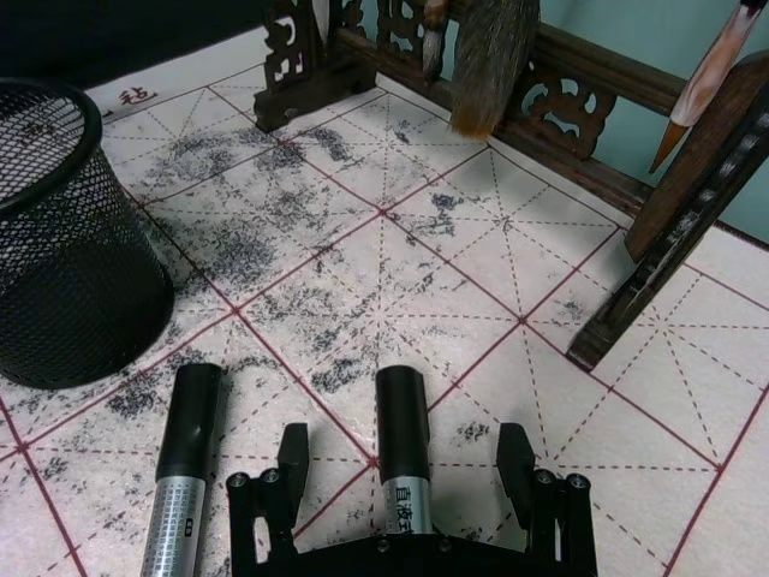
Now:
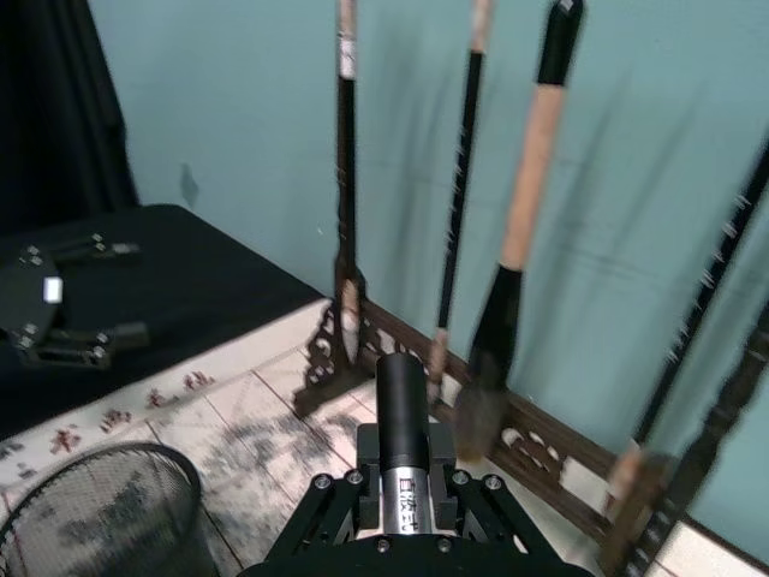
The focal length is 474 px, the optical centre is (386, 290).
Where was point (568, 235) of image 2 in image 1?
out of view
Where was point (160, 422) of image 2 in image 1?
hidden
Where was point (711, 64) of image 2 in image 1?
out of view
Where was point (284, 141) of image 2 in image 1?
out of view
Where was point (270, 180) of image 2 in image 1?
out of view
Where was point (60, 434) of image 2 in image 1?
out of view
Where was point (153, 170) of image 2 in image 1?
out of view
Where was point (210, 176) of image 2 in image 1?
out of view
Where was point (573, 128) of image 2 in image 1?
out of view
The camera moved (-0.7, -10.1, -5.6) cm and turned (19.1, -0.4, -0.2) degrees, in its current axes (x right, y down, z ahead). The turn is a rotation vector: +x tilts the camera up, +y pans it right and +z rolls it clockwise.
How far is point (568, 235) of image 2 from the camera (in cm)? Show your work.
Match in image 1: out of view, so can't triangulate
Depth ~ 33.9 cm
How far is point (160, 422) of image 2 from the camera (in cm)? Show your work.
Match in image 1: hidden, so can't triangulate
Depth ~ 37.3 cm
